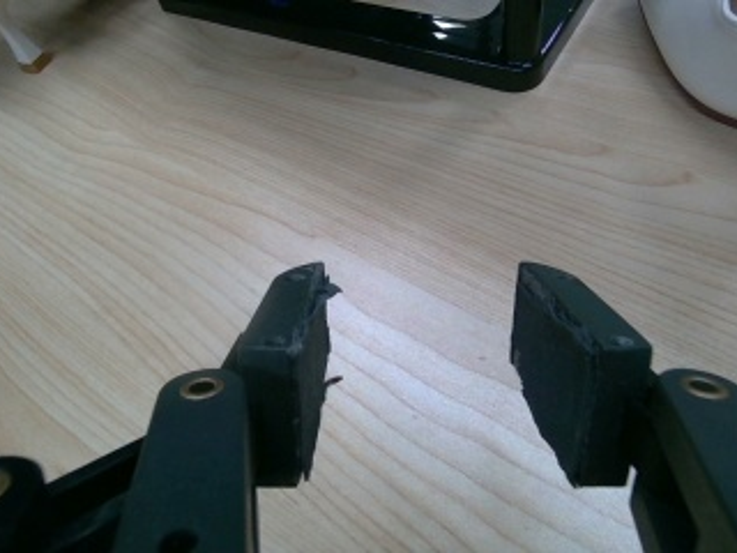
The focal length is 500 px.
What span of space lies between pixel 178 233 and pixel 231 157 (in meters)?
0.048

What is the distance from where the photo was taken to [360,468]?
0.162 metres

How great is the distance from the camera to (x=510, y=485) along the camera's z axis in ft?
0.494

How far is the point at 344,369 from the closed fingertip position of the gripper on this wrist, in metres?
0.077

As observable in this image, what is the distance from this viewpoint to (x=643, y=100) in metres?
0.217

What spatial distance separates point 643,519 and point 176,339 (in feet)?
0.586

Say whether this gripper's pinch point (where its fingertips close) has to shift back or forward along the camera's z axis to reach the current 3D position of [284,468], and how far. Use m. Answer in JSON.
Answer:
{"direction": "back", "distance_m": 0.036}

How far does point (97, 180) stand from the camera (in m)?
0.265

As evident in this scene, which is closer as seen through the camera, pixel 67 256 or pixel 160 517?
pixel 160 517

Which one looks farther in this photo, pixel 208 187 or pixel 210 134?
pixel 210 134

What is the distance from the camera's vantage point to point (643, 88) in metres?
0.220

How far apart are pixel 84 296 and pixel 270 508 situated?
13.2cm

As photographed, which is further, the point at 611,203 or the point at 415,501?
the point at 611,203

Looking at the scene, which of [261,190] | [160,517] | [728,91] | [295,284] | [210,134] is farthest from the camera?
[210,134]

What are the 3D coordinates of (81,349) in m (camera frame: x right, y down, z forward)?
(-0.119, 0.030, 0.210)

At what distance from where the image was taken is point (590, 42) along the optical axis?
0.794 ft

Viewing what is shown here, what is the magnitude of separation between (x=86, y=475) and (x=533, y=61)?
0.233 metres

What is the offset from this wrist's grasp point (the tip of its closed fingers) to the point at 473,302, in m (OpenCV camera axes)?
(0.027, 0.003, 0.072)

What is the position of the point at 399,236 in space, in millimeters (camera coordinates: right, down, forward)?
(13, -17, 206)

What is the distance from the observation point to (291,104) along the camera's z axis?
26.4 cm

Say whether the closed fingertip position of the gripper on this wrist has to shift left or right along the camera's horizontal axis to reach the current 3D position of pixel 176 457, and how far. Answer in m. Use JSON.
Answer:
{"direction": "left", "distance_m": 0.034}

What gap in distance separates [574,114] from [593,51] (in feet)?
0.144

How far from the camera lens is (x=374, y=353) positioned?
7.16 inches

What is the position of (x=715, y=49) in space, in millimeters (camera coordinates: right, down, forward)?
(131, -86, 185)

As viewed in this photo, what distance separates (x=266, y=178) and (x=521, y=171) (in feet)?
0.385

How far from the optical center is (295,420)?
0.074 meters

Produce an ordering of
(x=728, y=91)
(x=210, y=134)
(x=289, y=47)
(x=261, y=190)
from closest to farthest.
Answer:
(x=728, y=91), (x=261, y=190), (x=210, y=134), (x=289, y=47)
